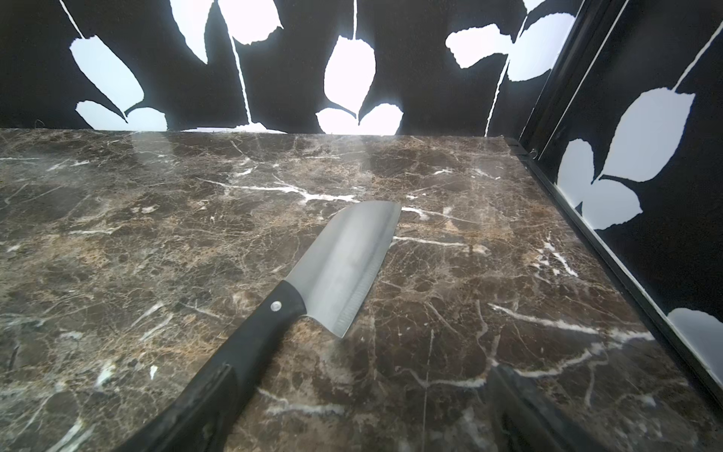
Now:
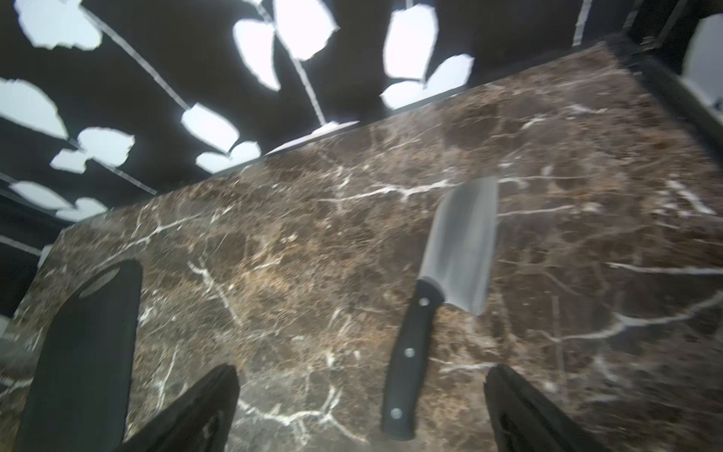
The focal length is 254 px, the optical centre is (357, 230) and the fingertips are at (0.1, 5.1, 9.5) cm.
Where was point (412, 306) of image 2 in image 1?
[257, 311]
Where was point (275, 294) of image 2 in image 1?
[77, 269]
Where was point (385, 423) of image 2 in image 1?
out of view
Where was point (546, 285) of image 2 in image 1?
[426, 316]
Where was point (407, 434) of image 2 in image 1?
out of view
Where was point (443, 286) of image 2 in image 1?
[308, 295]
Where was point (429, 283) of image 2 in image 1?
[291, 286]
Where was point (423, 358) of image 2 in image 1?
[249, 388]
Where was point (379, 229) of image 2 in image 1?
[262, 223]
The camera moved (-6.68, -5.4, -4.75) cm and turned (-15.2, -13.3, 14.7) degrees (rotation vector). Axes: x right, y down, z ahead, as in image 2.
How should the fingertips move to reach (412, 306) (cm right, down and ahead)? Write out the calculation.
In image 1: (257, 311)
Lens distortion: small
Corrected for the turn = (257, 311) rotated by (15.2, 13.3, -14.7) degrees = (336, 252)
Disparity in x = 336 - 412 = -76 px
Pixels from centre = 336 - 357 = -21 px
Depth = (focal length · move right - pixels from centre · move ahead) / disparity = (254 · (-6.68) - (-21) · (-4.75)) / (-76) = (-1696.72 - 99.75) / (-76) = -1796.47 / (-76) = 23.6 cm
Right of the camera ≈ 5.1 cm
Down from the camera ≈ 6.6 cm
From the fingertips = (right, down, depth) - fingertips = (5.1, 6.6, 23.6) - (0.1, 5.1, 9.5) = (5.0, 1.5, 14.1) cm
Between the fingers? no
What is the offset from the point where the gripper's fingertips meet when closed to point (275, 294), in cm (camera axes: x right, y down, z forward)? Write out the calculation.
In image 1: (77, 269)
Lens distortion: small
Corrected for the turn = (77, 269) rotated by (15.2, 13.3, -14.7) degrees = (195, 250)
Disparity in x = 195 - 275 = -80 px
Pixels from centre = 195 - 357 = -162 px
Depth = (focal length · move right - pixels from centre · move ahead) / disparity = (254 · (-6.68) - (-162) · (-4.75)) / (-80) = (-1696.72 - 769.5) / (-80) = -2466.22 / (-80) = 30.8 cm
Right of the camera ≈ -10.1 cm
Down from the camera ≈ 7.3 cm
From the fingertips = (right, down, depth) - fingertips = (-10.1, 7.3, 30.8) - (0.1, 5.1, 9.5) = (-10.2, 2.2, 21.3) cm
Between the fingers? no
